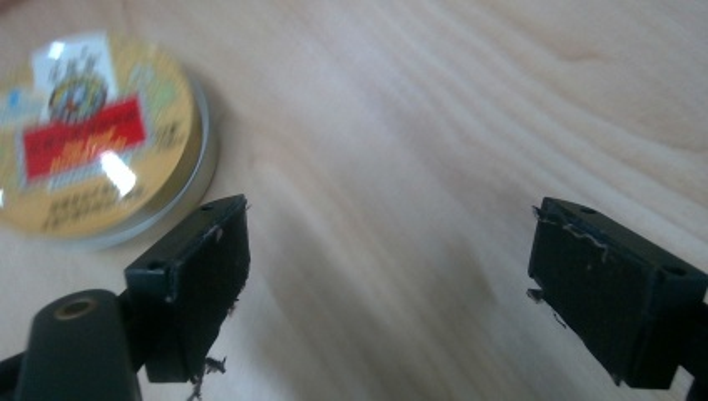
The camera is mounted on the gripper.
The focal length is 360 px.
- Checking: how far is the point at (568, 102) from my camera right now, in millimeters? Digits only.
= 137
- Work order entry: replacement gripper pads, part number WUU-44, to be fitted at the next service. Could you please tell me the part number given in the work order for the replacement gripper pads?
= WUU-44
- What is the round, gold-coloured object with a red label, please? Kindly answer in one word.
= Tin
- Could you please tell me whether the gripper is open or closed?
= The gripper is open.
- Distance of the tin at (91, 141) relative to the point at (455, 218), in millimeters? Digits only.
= 119
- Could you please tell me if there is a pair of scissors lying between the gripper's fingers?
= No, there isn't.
